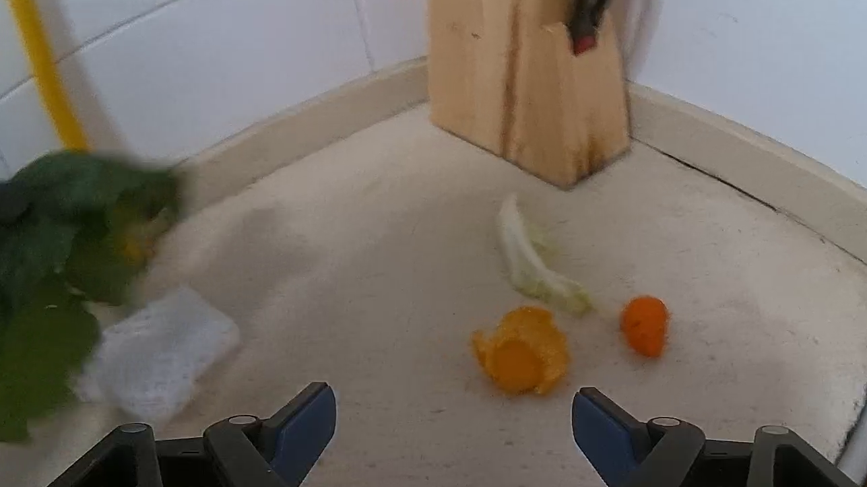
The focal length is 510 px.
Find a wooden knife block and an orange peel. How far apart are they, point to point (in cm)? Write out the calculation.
Wooden knife block: pixel (508, 87), depth ≈ 31.2 cm
Orange peel: pixel (523, 358), depth ≈ 21.6 cm
Offset across the image ≈ 16.2 cm
Depth offset = 31.2 − 21.6 = 9.6 cm
Straight-line distance = √(offset across the image² + depth offset²) = √(16.2² + 9.6²) = 18.8 cm
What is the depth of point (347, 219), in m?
0.335
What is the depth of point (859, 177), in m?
0.234
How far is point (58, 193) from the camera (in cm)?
15.4
